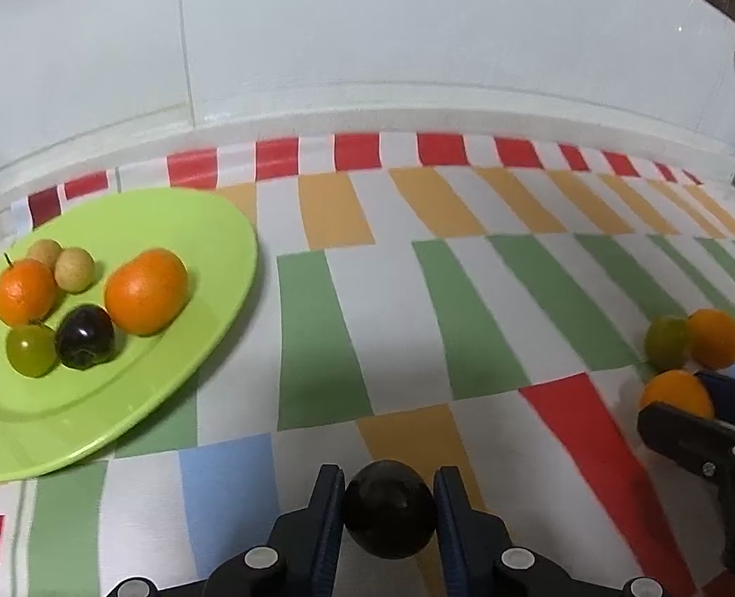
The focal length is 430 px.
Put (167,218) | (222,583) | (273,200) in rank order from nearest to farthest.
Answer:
(222,583)
(167,218)
(273,200)

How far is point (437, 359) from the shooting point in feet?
0.597

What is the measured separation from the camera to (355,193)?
0.984ft

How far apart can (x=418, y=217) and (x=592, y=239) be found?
4.85 inches

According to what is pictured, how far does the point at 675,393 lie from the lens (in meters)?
0.133

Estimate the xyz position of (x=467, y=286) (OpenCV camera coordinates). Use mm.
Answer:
(52, -7, 221)

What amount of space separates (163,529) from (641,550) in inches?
6.78

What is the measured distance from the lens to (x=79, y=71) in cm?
25.4

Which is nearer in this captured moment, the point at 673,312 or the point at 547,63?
the point at 673,312

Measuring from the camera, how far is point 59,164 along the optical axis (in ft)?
0.944

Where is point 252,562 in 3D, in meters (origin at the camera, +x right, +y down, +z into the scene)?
(-0.024, 0.051, 0.071)

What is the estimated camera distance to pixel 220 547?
117 mm

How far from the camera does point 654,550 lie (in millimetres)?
111

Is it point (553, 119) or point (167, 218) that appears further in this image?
point (553, 119)

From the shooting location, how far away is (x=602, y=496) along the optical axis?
130mm

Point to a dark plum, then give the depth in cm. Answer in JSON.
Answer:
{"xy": [388, 519], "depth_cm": 9.8}

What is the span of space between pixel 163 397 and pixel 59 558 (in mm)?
77

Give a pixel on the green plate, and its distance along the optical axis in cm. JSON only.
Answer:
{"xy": [45, 413], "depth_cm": 14.7}

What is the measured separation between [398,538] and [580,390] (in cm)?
11.4
